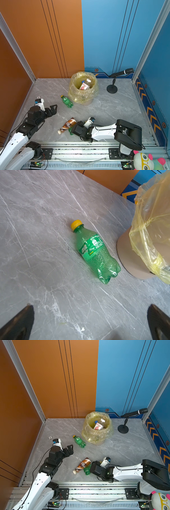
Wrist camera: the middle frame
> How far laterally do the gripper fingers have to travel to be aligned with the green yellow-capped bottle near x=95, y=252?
Right by 13 mm.
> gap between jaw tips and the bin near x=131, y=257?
About 260 mm.
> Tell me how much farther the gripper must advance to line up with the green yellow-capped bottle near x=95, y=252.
About 169 mm.
